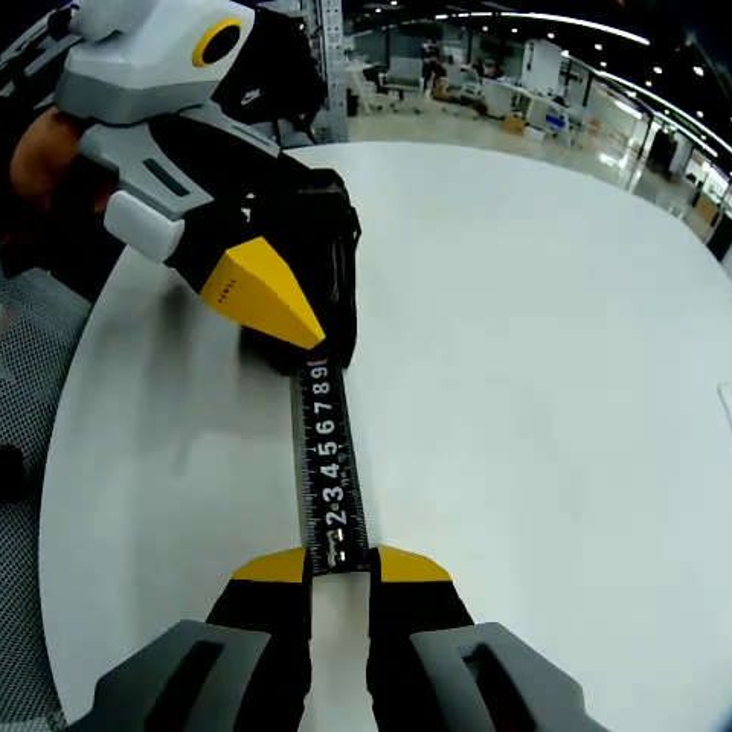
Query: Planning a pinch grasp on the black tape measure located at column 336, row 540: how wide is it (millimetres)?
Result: 22 mm
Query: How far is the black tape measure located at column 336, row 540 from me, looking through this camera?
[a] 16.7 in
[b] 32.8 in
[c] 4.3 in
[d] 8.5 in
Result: c
